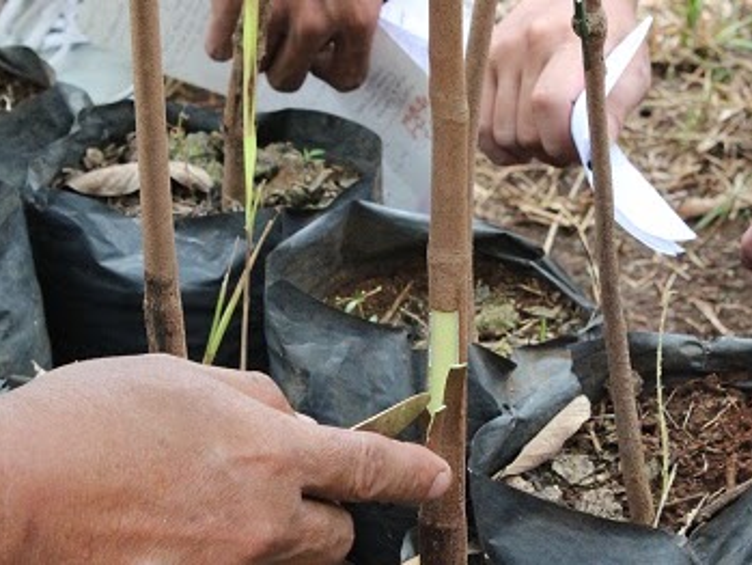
(1) Actual length of the dry leaf near column 130, row 180, please. [m] Use a full sentence.
Solution: Measured along its longest side, the dry leaf near column 130, row 180 is about 0.07m.
(2) The green shoot near column 662, row 406, length end to end? [m] Use a full sentence.
Solution: The object referred to as the green shoot near column 662, row 406 is roughly 0.10m long.
(3) How about the black polybag near column 203, row 244, does it exceed 0.1m across?
Solution: Yes.
(4) Is the green shoot near column 662, row 406 farther from the camera than the young plant stem near column 233, row 126, or is it the other way around? Use a full sentence.
Solution: From the camera's viewpoint, the farther of the green shoot near column 662, row 406 and the young plant stem near column 233, row 126 is the young plant stem.
